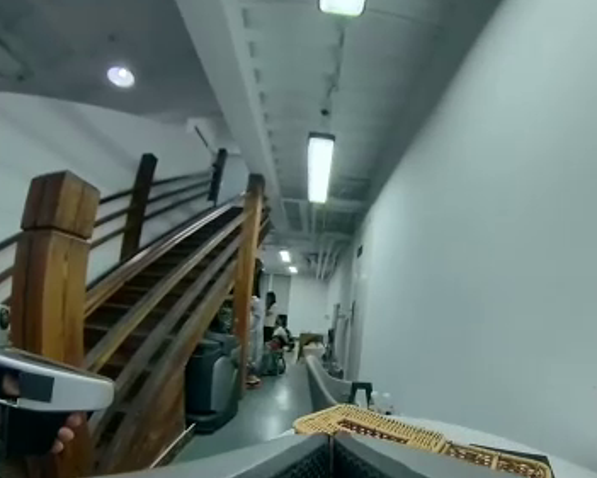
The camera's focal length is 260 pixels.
> Find the real distance, not the image one, between point (477,264) and point (482,198). (Unit: centimeters)
roughly 25.1 centimeters
> Check whether point (482,198) lies at a greater depth than point (375,366).
no
> In the actual world, point (160,199) is how far from point (329,131), in centimeters?
roughly 241.9 centimeters
> How far from point (375,366) is point (393,448), in centimeters?
roughly 212.2 centimeters
> For my depth test, please say which of point (393,448) and point (540,239) is the farther object.
point (540,239)
